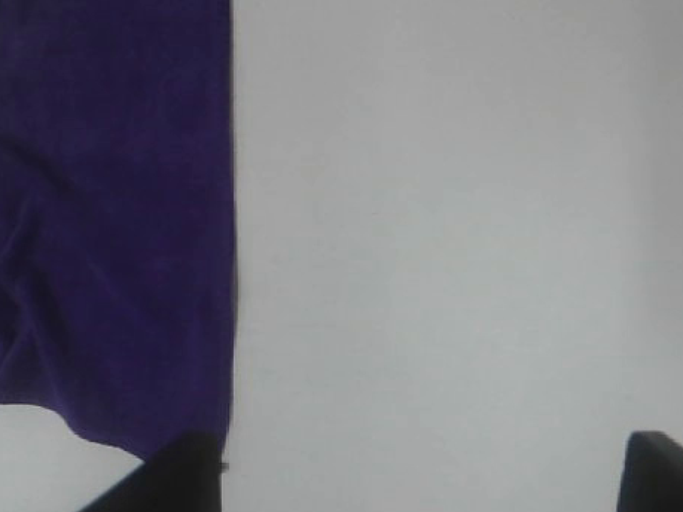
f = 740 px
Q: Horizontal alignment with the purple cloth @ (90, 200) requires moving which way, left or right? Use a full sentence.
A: With respect to the fingers, the purple cloth @ (90, 200) is located on the left.
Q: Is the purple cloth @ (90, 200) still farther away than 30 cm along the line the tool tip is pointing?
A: No
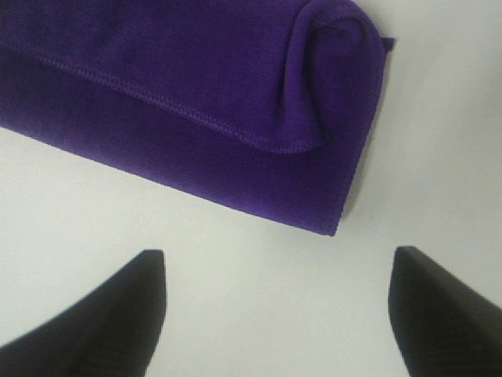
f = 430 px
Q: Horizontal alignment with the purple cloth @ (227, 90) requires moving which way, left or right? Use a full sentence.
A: With respect to the fingers, the purple cloth @ (227, 90) is located on the left.
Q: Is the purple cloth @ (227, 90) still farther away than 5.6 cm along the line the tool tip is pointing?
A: Yes
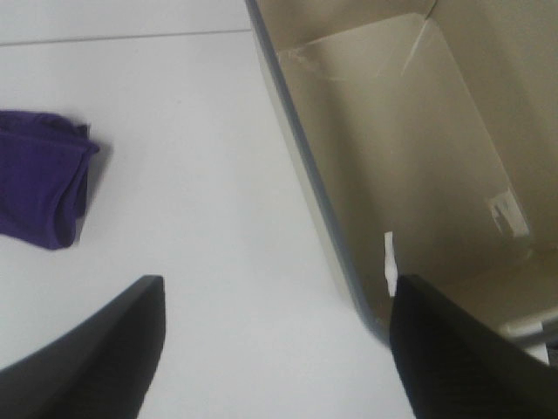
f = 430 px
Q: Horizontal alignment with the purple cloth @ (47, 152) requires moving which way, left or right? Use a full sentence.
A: With respect to the fingers, the purple cloth @ (47, 152) is located on the left.
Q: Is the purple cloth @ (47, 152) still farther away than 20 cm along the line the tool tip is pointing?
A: Yes
